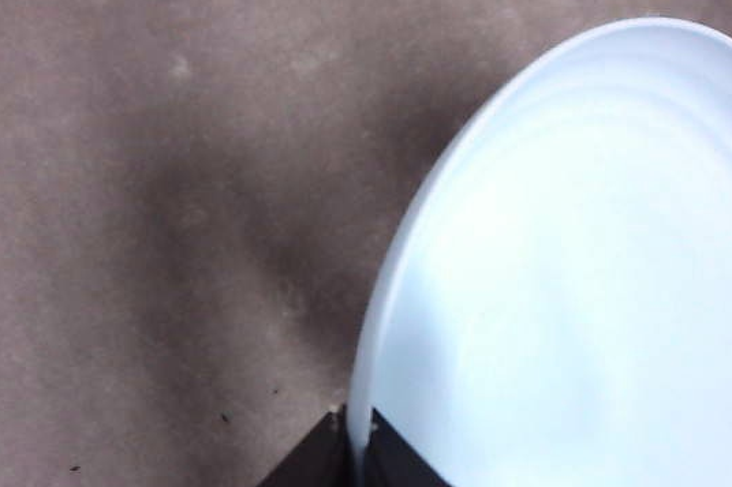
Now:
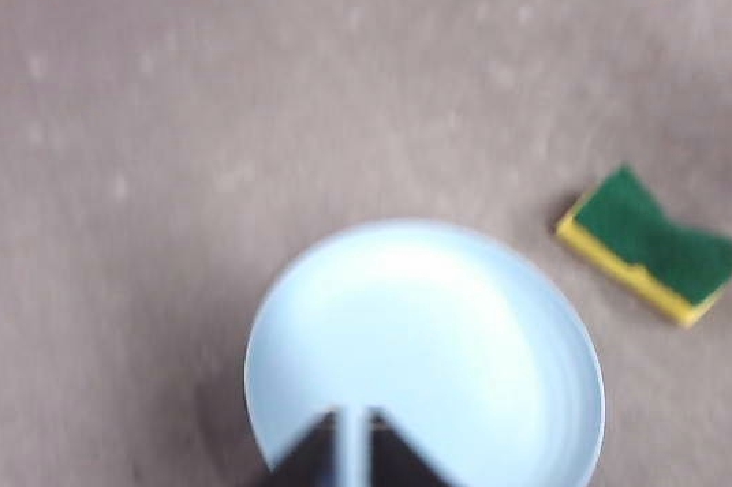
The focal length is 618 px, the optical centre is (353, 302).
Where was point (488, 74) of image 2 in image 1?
out of view
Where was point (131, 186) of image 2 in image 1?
[193, 68]
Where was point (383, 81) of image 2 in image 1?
out of view
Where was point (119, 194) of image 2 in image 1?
[179, 79]
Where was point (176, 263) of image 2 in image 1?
[252, 178]
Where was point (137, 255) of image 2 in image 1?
[206, 165]
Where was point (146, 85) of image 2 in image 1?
out of view
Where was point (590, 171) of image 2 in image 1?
out of view
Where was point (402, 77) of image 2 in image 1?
out of view
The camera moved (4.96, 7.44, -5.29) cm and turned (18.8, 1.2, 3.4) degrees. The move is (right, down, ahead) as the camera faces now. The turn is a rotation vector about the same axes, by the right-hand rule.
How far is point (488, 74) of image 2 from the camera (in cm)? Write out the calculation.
Same point in image 1: out of view, so can't triangulate
Estimated depth ≈ 52.7 cm
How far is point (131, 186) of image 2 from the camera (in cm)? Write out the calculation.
Same point in image 1: (193, 68)
Lens distortion: small
Without the rotation = (193, 68) rotated by (-18.8, -1.2, -3.4) degrees = (182, 290)
Disparity in y = 290 − 186 = 104 px
Pixels from centre = 290 − 302 = -12 px
Depth = (focal length × move down − pixels from centre × move ahead) / disparity = (618 × 7.44 − (-12) × (-5.29)) / 104 = (4597.92 − 63.48) / 104 = 4534.44 / 104 = 43.6 cm
